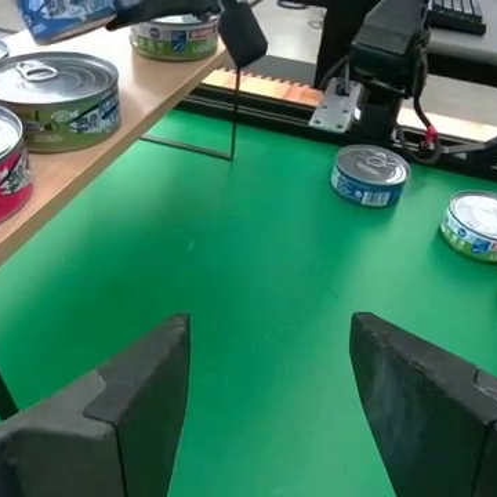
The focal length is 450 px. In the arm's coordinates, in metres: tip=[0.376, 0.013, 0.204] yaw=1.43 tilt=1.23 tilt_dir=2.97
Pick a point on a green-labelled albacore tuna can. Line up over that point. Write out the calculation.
Green-labelled albacore tuna can: pixel (177, 39)
Where the gripper would land: below the image
Offset right in the image ≈ -0.058 m
Offset up in the image ≈ 0.344 m
Image right, in the arm's axes = (cos(yaw), sin(yaw)) = (cos(1.43), sin(1.43)) = (0.140, 0.990)
Image up, in the arm's axes = (-sin(yaw), cos(yaw)) = (-0.990, 0.140)
Move = offset right × image right + offset up × image up = -0.058 × (0.140, 0.990) + 0.344 × (-0.990, 0.140) = (-0.349, -0.009) m
Goal = tip + move = (0.376, 0.013) + (-0.349, -0.009) = (0.027, 0.004) m
Distance to move = √((-0.349)² + (-0.009)²) = 0.349 m
Lined up to begin with (within 0.02 m)? 0.349 ≥ 0.02, so no
